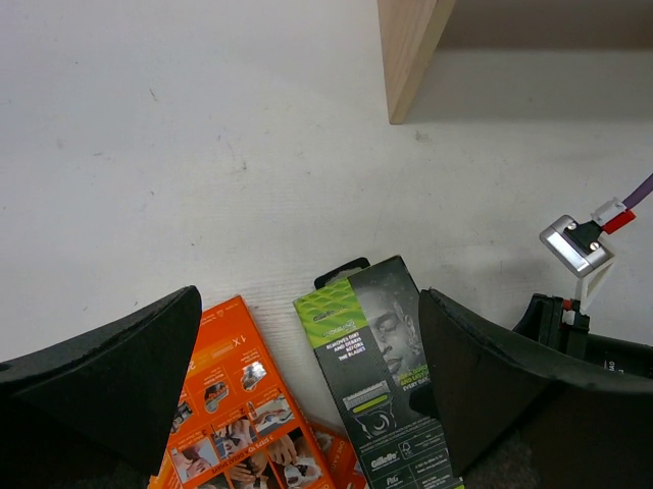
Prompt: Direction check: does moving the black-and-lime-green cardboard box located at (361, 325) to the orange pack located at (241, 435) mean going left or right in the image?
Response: left

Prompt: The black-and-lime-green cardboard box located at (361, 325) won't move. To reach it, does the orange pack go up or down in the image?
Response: up

